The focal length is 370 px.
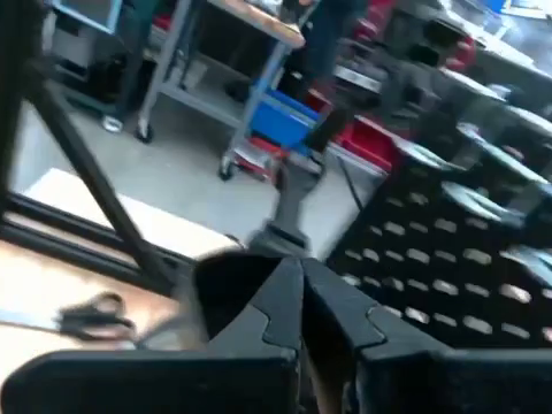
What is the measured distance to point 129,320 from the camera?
0.45 meters

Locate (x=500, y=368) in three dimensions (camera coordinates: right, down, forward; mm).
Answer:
(21, 15, 35)

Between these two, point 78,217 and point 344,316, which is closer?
point 344,316

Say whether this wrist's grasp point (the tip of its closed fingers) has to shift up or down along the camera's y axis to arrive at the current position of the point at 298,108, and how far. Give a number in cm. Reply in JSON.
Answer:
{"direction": "up", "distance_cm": 65.0}

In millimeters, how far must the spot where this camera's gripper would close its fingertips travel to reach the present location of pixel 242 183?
2361

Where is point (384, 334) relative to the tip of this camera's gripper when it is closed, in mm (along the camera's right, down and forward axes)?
(11, 2, -47)

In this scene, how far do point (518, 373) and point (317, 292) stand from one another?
49mm

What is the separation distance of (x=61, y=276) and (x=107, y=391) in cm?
51.3

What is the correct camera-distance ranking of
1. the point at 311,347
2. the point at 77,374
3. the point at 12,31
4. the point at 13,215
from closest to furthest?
the point at 77,374, the point at 311,347, the point at 12,31, the point at 13,215

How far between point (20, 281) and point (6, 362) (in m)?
0.11

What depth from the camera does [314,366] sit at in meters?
0.09

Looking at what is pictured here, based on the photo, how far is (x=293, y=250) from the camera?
48.1 cm

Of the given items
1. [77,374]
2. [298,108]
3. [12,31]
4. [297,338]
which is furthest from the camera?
[298,108]

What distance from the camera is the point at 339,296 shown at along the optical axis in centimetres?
7.8

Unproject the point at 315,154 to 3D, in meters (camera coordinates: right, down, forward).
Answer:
(0.069, -0.091, 0.651)

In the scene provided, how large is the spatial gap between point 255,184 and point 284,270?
2.44m

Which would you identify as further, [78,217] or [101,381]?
[78,217]

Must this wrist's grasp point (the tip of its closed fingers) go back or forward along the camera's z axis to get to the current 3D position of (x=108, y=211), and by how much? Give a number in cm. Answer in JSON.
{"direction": "forward", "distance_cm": 34.1}

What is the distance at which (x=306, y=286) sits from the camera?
8.6 centimetres

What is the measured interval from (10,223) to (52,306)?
13.9 centimetres

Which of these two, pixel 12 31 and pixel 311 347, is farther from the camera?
pixel 12 31

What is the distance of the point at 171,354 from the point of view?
34mm

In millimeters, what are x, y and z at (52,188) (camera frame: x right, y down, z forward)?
(-362, -31, 582)

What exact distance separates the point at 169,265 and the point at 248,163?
1.95 meters

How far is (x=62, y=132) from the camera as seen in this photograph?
40.2 cm

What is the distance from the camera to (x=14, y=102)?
38.1 centimetres

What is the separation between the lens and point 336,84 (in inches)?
14.18
